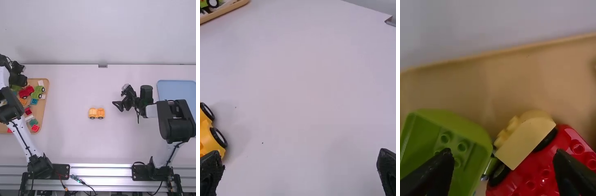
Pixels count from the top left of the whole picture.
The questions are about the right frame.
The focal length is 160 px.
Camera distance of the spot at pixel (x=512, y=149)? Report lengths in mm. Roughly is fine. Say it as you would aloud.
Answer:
One hundred twenty-one millimetres.
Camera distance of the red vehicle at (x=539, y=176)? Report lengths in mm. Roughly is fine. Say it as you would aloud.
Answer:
One hundred twenty-one millimetres.
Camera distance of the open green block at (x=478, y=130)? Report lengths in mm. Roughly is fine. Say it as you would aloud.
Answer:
One hundred twenty-nine millimetres.
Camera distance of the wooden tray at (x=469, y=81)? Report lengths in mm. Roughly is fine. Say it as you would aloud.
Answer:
One hundred forty-eight millimetres.
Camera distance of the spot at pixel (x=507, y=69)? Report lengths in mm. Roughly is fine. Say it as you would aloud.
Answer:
One hundred forty-one millimetres.
